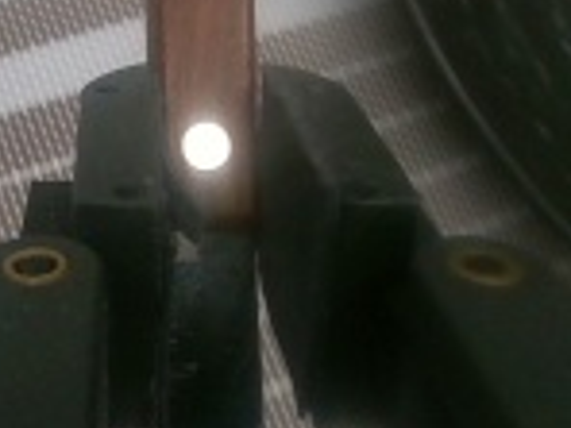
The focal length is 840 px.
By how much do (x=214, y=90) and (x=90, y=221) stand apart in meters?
0.026

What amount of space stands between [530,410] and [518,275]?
18 mm

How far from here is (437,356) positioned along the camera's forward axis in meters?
0.073

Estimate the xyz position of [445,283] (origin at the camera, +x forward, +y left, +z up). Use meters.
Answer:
(0.076, -0.013, -0.006)

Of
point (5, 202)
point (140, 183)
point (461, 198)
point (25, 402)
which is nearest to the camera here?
point (25, 402)

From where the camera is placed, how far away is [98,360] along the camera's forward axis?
6.3 centimetres

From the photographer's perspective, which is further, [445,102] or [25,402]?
[445,102]

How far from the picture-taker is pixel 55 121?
15.2 centimetres

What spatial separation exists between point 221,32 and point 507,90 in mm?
81

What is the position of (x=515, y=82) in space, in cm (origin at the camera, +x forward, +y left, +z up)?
(16.3, -4.1, 2.5)

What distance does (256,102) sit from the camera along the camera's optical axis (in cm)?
9.7

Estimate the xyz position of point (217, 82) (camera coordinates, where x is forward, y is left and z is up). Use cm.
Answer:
(9.5, 0.8, 1.5)

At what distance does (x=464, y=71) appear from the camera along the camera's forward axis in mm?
155

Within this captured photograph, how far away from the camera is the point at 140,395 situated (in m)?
0.081

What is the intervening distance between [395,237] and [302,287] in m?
0.011

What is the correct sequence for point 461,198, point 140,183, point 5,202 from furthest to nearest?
point 461,198 → point 5,202 → point 140,183

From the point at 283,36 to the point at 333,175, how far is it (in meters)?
0.096

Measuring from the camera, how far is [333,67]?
173mm

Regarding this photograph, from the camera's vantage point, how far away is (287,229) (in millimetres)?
89

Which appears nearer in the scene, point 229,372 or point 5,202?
point 229,372

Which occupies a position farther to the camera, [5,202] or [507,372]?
[5,202]

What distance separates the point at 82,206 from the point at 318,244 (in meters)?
0.022

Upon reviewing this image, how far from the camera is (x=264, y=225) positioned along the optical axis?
0.096 m
